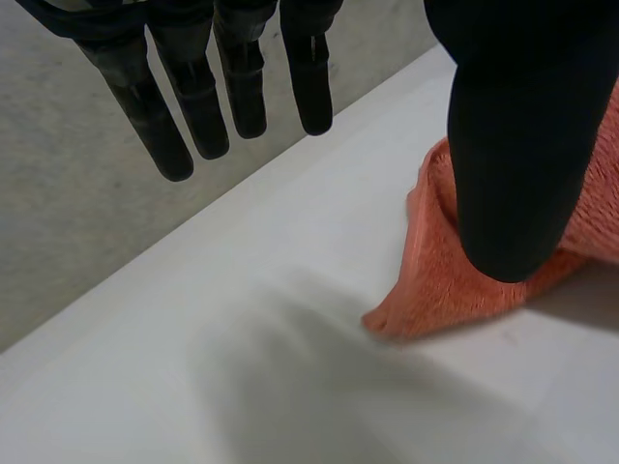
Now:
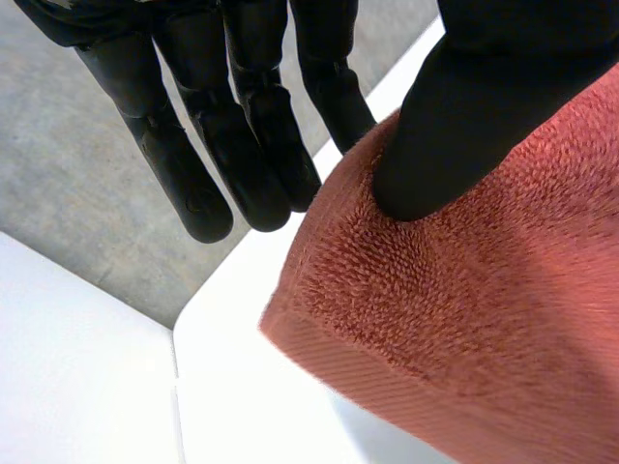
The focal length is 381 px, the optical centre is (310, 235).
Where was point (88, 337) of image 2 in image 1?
out of view
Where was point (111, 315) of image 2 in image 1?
out of view
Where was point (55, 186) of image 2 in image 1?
out of view
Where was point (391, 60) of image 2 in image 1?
[289, 140]
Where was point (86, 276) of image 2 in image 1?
out of view
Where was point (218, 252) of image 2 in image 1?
[26, 320]
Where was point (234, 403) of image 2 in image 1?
out of view
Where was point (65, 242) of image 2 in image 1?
out of view
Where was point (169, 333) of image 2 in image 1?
out of view
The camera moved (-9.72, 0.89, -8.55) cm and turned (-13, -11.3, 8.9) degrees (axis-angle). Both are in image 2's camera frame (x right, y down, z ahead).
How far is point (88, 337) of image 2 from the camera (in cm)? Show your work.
Match in image 1: out of view, so can't triangulate
Estimated depth ~ 46.8 cm
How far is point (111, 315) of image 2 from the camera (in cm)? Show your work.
Match in image 1: out of view, so can't triangulate
Estimated depth ~ 55.3 cm
